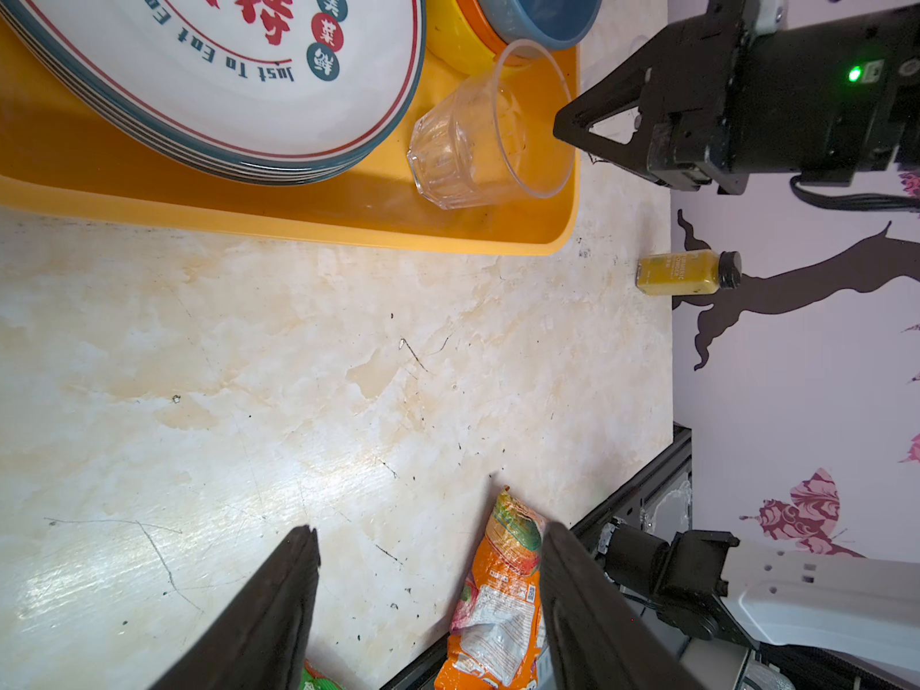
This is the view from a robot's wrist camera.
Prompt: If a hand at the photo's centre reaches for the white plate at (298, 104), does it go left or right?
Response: left

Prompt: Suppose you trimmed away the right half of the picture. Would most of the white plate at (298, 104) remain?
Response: yes

